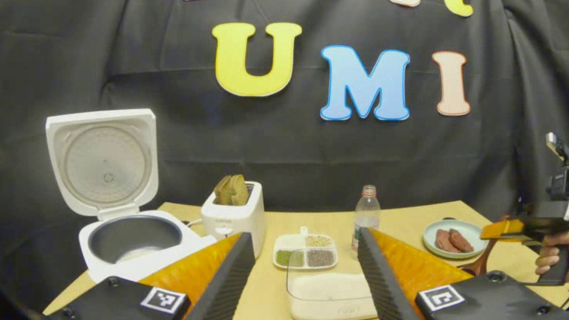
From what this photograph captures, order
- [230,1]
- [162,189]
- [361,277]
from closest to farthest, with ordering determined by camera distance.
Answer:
[361,277]
[230,1]
[162,189]

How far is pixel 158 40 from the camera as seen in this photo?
849 mm

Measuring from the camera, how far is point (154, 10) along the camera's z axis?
0.812 m

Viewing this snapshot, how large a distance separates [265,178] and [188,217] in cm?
35.9

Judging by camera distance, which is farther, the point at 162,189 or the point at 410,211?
the point at 162,189

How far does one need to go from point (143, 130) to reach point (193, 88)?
48.2 cm

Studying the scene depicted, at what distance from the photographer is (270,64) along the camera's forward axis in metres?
0.890

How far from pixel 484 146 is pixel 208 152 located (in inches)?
48.46

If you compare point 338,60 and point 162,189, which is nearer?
point 338,60

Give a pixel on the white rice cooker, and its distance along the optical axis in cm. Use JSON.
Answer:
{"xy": [134, 240], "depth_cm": 51.0}

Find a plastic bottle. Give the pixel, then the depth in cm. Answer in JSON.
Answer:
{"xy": [368, 215], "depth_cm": 58.6}

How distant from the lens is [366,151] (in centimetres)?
94.1

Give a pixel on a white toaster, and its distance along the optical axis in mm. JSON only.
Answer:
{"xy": [234, 218], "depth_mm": 583}

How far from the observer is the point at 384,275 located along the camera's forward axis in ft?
0.303

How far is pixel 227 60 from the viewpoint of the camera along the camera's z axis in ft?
2.884

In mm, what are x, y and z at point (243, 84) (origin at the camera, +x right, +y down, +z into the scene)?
(-163, -327, 905)

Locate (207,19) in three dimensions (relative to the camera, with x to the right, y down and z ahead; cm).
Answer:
(-33.6, -64.6, 83.6)

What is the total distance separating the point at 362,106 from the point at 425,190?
0.506m

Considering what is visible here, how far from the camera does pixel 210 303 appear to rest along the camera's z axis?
3.10 inches

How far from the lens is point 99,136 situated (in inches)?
16.33
